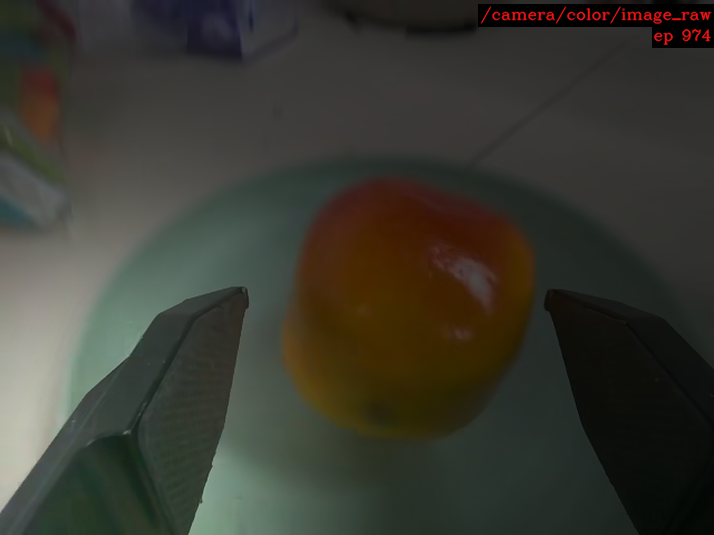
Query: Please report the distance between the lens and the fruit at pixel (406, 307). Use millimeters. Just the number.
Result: 90
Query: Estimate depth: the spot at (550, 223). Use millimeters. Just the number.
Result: 181
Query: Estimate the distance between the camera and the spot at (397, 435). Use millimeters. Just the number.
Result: 100
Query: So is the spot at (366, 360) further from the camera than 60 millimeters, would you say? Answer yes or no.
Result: yes
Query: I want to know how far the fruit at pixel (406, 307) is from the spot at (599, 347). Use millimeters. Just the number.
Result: 37
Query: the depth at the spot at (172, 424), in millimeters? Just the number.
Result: 64
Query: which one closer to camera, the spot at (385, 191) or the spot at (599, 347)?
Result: spot at (599, 347)
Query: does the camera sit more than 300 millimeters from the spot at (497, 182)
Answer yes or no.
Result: no
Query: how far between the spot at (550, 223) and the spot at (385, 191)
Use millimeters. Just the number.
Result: 103
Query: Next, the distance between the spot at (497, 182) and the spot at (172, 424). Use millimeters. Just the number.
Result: 168
